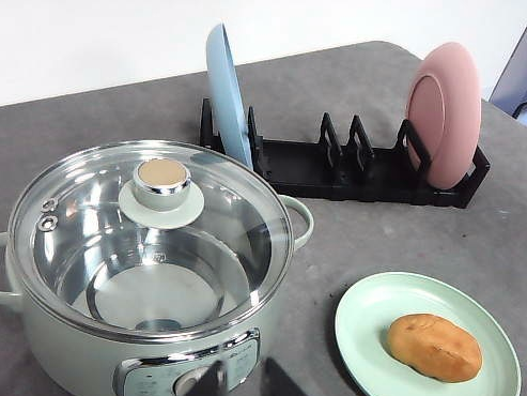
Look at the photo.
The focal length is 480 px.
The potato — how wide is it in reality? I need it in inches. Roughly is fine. Around 2 in.
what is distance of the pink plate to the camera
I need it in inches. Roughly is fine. Around 25 in.
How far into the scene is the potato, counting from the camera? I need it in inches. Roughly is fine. Around 20 in.
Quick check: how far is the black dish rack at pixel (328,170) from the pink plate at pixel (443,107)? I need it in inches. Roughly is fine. Around 7 in.
